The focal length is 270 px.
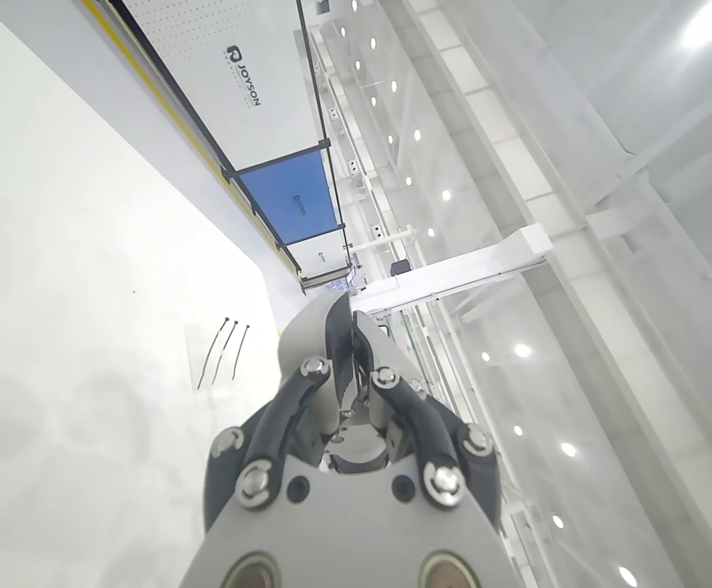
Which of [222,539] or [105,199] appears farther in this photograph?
[105,199]

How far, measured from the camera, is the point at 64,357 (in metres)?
0.192

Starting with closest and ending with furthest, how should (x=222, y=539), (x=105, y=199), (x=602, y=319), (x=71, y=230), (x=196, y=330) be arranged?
1. (x=222, y=539)
2. (x=71, y=230)
3. (x=105, y=199)
4. (x=196, y=330)
5. (x=602, y=319)

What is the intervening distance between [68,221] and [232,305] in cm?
31.7

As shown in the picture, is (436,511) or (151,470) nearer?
(436,511)

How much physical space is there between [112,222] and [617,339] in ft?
9.566

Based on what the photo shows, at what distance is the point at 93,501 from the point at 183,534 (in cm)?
11.6

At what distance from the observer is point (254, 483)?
0.065 metres

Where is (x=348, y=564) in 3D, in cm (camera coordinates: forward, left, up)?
(5.3, 0.0, -5.5)

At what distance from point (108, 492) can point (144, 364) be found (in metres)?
0.120

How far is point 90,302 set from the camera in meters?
0.228

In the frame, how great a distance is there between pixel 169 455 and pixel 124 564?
10.0cm

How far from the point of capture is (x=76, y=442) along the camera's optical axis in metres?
0.183

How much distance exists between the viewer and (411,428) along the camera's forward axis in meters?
0.079

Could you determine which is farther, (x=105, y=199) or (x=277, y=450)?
(x=105, y=199)

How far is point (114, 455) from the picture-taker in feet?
0.697

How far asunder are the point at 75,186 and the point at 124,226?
0.059 metres

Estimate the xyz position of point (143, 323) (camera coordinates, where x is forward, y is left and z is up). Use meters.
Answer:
(0.287, 0.228, -0.020)

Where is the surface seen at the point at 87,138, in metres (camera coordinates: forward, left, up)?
(0.259, 0.277, 0.177)

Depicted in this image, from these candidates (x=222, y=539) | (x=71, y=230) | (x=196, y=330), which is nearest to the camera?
(x=222, y=539)

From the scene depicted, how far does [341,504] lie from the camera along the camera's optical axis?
2.45 inches

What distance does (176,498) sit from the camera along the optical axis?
264mm

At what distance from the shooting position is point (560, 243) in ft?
7.056
